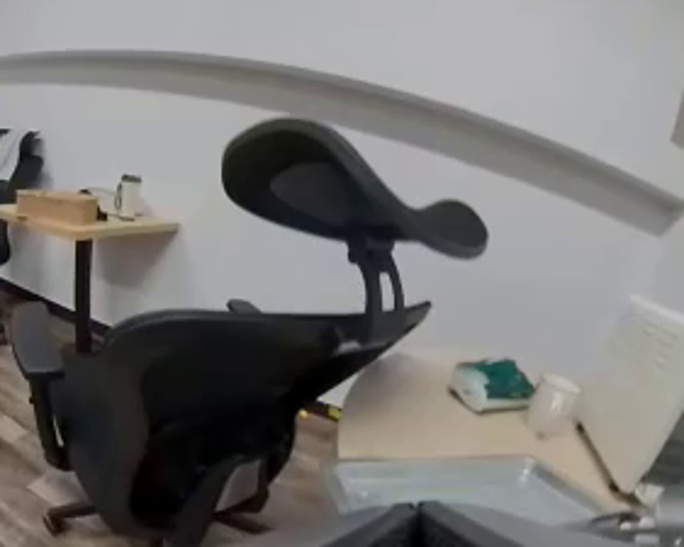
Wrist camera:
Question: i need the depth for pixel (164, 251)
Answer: 1.72 metres.

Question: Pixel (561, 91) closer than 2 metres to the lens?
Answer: Yes.

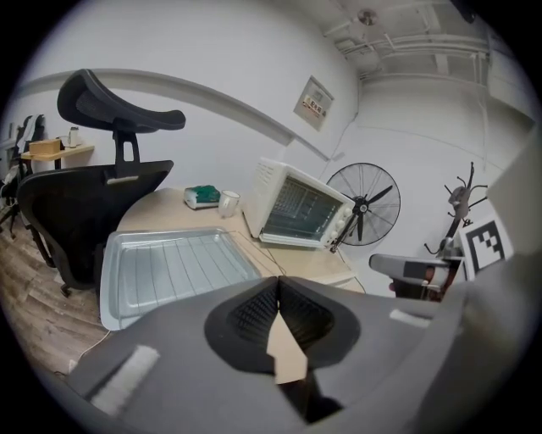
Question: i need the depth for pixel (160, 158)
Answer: 0.91 metres.

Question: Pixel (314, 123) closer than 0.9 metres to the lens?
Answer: No.

